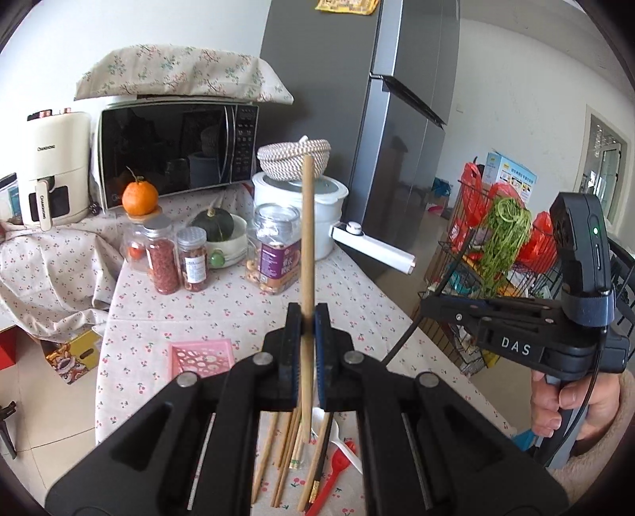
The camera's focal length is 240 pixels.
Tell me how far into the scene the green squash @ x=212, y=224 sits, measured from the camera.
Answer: 506 mm
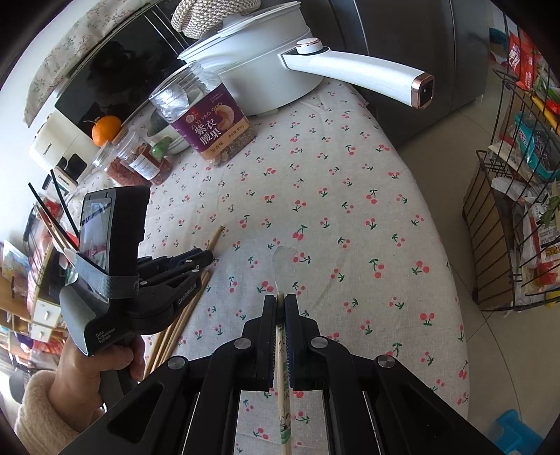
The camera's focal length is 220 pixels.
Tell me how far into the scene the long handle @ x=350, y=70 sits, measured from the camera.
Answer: 163 mm
